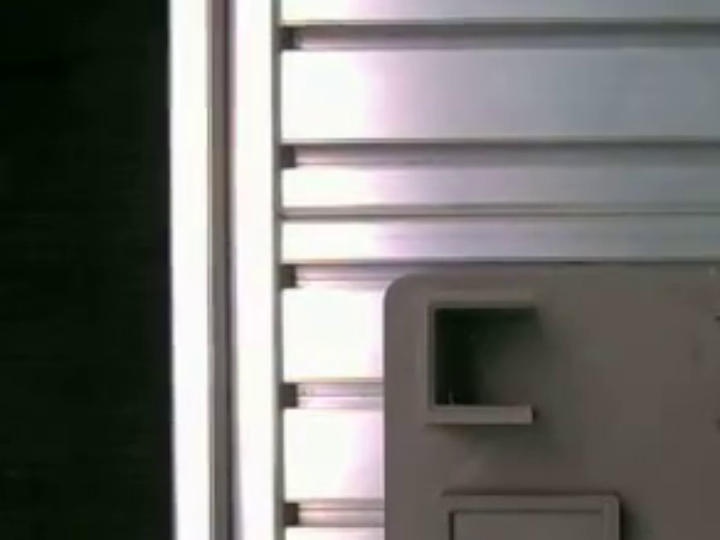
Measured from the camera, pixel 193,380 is 335mm away.
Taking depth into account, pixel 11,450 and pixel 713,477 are 1101mm apart.
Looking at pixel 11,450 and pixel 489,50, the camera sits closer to pixel 489,50.
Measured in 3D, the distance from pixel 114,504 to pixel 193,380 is 952mm.
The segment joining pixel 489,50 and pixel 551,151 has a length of 40mm.
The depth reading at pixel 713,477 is 300mm.
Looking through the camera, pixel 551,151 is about 330mm away.
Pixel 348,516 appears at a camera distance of 325mm.
